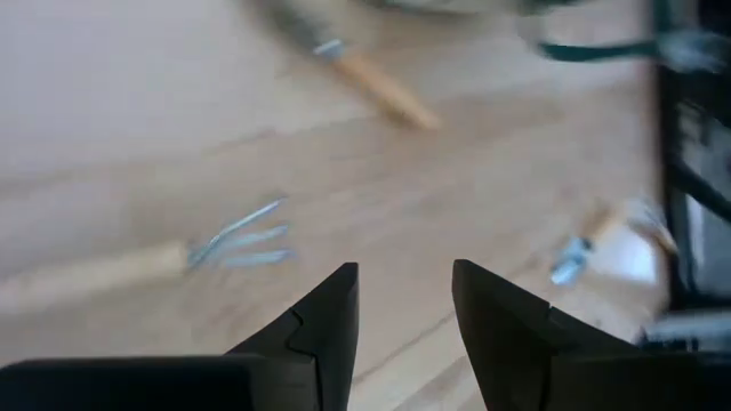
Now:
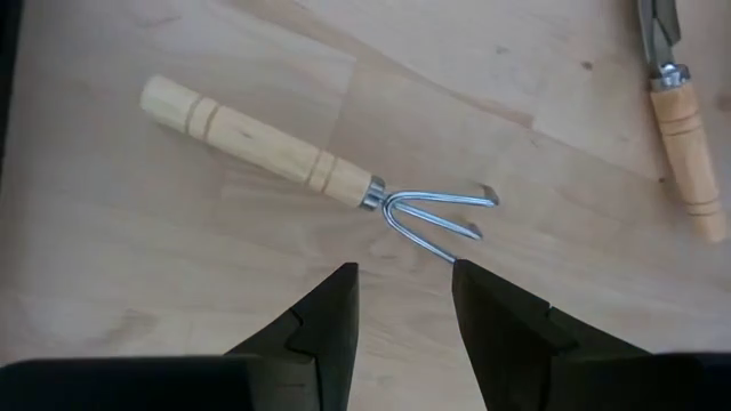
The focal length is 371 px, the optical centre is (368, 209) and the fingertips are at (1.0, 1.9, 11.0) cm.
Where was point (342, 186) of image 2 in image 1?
[163, 266]
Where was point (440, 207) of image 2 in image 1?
[250, 226]
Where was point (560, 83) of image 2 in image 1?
[271, 95]
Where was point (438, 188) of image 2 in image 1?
[239, 217]
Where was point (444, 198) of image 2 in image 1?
[249, 218]
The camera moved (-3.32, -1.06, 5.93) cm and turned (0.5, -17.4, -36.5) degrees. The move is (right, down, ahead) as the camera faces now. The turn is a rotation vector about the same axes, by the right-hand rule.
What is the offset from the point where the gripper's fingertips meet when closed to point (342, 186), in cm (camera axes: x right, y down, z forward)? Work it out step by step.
Same point in image 1: (163, 266)
Lens distortion: small
With the camera's turn undone = (163, 266) rotated by (-0.5, 17.4, 36.5) degrees = (291, 177)
Disparity in x = 291 - 342 = -51 px
Pixels from centre = 291 - 368 = -77 px
Depth = (focal length * move right - pixels from centre * move ahead) / disparity = (371 * (-3.32) - (-77) * 5.93) / (-51) = (-1231.72 - (-456.61)) / (-51) = -775.11 / (-51) = 15.2 cm
Right of the camera = (x - centre x) * depth / focal length = (342 - 368) * 15.2 / 371 = -1.1 cm
Down from the camera = (y - centre y) * depth / focal length = (186 - 209) * 15.2 / 371 = -0.9 cm
From the fingertips = (right, down, depth) - fingertips = (-1.1, -0.9, 15.2) - (1.0, 1.9, 11.0) = (-2.1, -2.8, 4.2) cm
Between the fingers? no
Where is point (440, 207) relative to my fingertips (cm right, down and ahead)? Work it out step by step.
Same point in image 1: (250, 226)
Lens distortion: small
With the camera's turn undone = (250, 226) rotated by (-0.5, 17.4, 36.5) degrees = (371, 192)
Disparity in x = 371 - 440 = -69 px
Pixels from centre = 371 - 368 = 3 px
Depth = (focal length * move right - pixels from centre * move ahead) / disparity = (371 * (-3.32) - 3 * 5.93) / (-69) = (-1231.72 - 17.79) / (-69) = -1249.51 / (-69) = 18.1 cm
Right of the camera = (x - centre x) * depth / focal length = (440 - 368) * 18.1 / 371 = 3.5 cm
Down from the camera = (y - centre y) * depth / focal length = (207 - 209) * 18.1 / 371 = -0.1 cm
From the fingertips = (right, down, depth) - fingertips = (3.5, -0.1, 18.1) - (1.0, 1.9, 11.0) = (2.5, -2.0, 7.1) cm
Between the fingers? no
